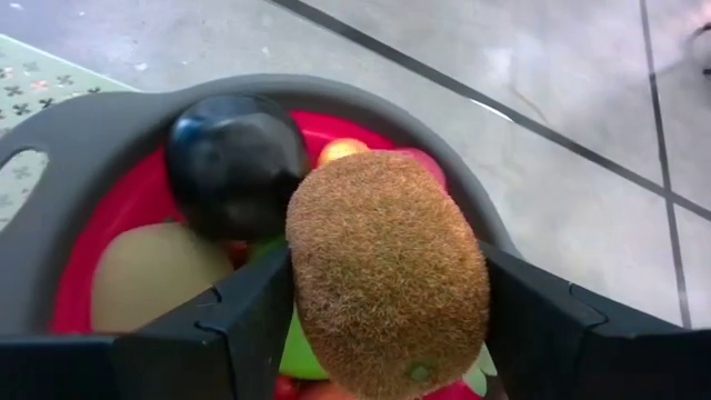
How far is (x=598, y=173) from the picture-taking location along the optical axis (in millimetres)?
1711

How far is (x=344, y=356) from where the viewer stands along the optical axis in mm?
84

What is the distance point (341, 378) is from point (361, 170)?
0.054 metres

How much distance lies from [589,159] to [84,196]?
79.09 inches

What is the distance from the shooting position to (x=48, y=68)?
19.8 centimetres

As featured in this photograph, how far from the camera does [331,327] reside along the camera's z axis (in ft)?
0.279

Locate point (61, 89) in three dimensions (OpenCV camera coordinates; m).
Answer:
(-0.162, -0.059, 0.198)

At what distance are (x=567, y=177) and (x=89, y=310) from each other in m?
1.825

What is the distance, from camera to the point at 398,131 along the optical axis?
18.1 centimetres

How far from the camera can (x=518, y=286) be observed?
0.250 feet

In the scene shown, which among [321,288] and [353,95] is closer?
[321,288]

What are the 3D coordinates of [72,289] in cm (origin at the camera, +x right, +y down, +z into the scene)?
(-9.6, 3.2, 12.2)

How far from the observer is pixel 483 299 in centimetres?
8.5

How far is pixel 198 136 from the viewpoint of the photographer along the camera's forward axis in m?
0.126

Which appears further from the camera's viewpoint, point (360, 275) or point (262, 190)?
point (262, 190)

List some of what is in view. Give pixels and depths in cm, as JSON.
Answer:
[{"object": "dark round fruit", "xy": [233, 165], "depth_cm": 12.8}, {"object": "kiwi", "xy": [387, 275], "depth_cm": 8.4}]

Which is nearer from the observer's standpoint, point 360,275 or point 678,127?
point 360,275

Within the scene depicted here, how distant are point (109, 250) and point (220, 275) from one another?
0.127 ft
